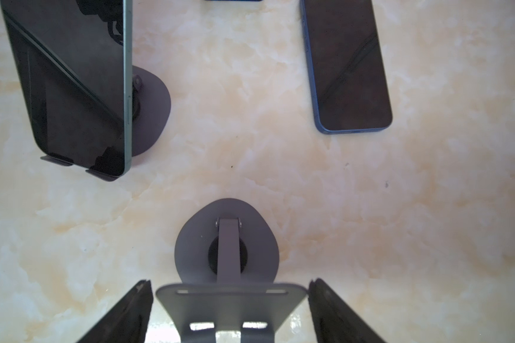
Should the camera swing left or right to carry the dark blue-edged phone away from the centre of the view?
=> Left
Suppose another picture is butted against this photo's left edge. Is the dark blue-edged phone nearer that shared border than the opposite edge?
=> No
